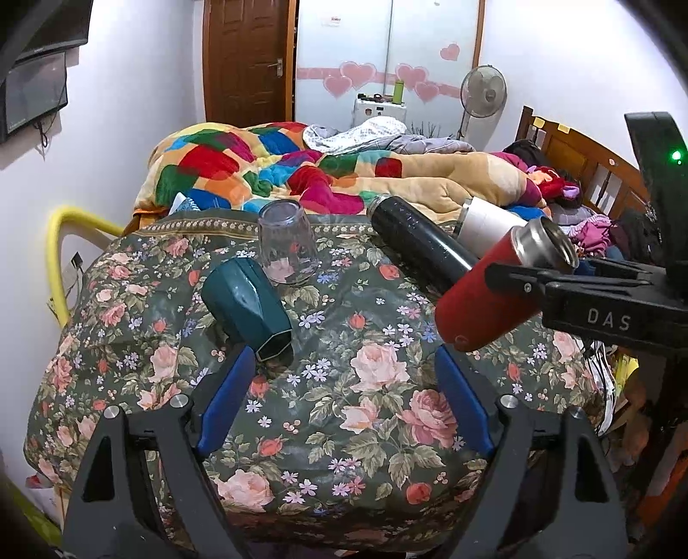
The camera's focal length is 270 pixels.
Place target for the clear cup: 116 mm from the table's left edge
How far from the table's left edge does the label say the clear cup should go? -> 116 mm
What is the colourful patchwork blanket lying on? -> The patchwork blanket is lying on the bed behind the table.
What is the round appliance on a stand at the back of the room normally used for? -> It is a fan, used to blow air and keep people cool.
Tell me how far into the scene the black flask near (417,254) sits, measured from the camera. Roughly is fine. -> ~0.31 m
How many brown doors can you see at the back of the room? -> One door
